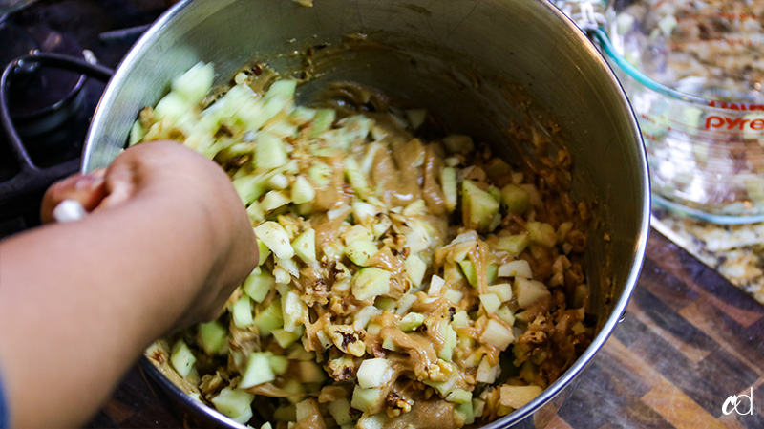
Tell which is farther away: the spot at 180,348 or the spot at 658,289.
spot at 658,289
The chopped green apple cube located at 477,207 is less than 200 millimetres from camera, true?
No
Tell me the distance from the viewpoint to the spot at 276,261. (in millimeters) Number only.
280
